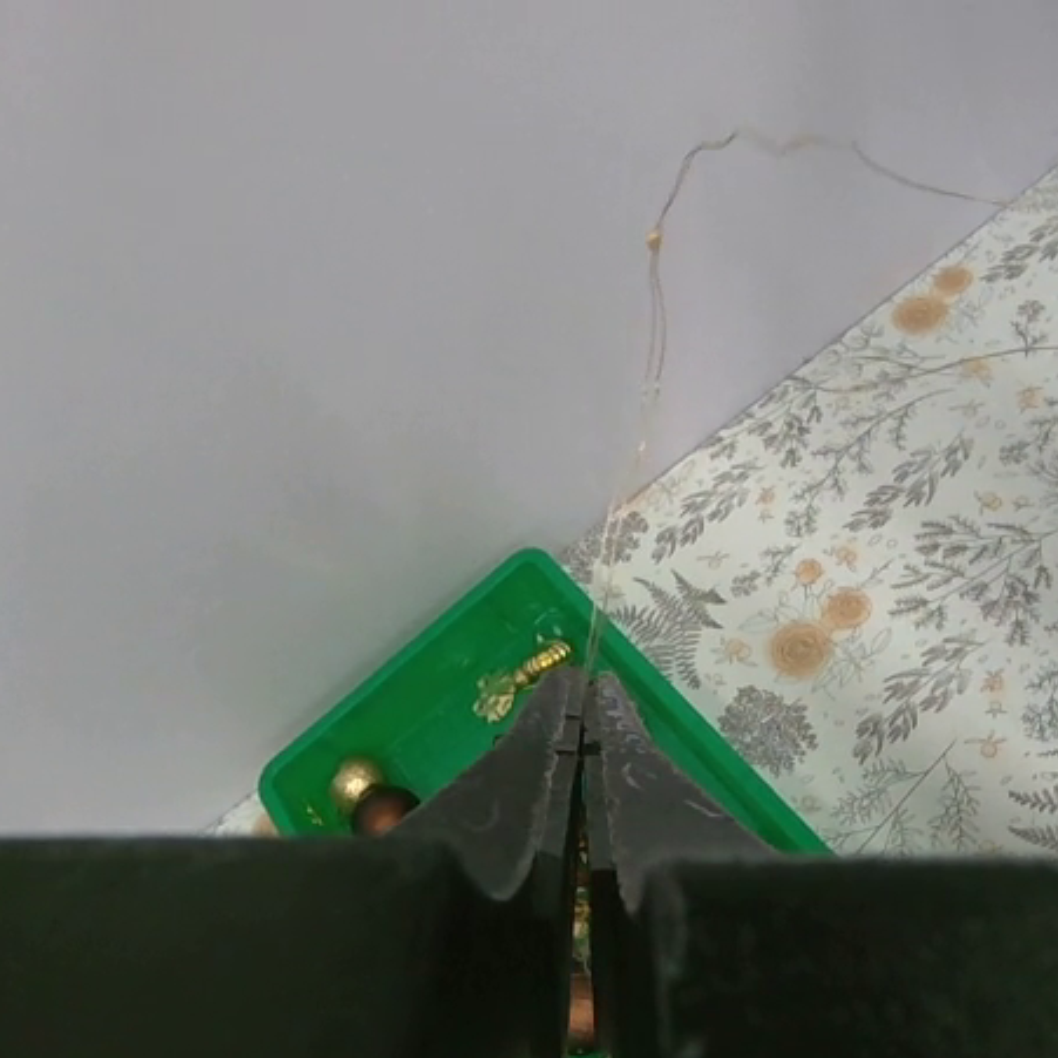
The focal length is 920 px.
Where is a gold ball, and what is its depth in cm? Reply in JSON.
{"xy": [362, 772], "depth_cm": 61.3}
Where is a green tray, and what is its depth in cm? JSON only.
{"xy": [409, 716], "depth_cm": 64.1}
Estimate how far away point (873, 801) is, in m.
0.531
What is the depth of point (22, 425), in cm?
41.0
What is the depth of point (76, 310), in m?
0.393
